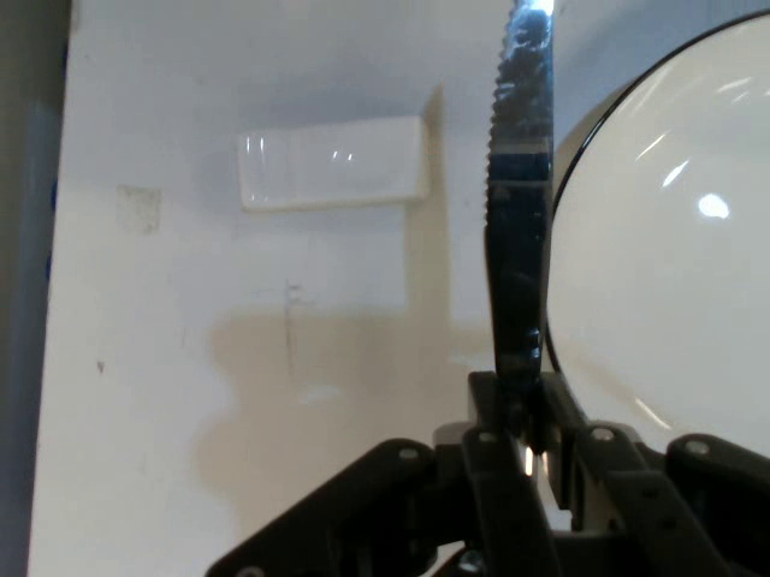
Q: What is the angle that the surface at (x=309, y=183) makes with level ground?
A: 2°
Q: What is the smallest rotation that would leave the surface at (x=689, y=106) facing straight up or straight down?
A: 37°
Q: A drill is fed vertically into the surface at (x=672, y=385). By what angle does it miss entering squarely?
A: 9°
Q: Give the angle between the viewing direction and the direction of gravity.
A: 9°
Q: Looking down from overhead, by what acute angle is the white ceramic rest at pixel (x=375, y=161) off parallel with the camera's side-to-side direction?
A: 5°
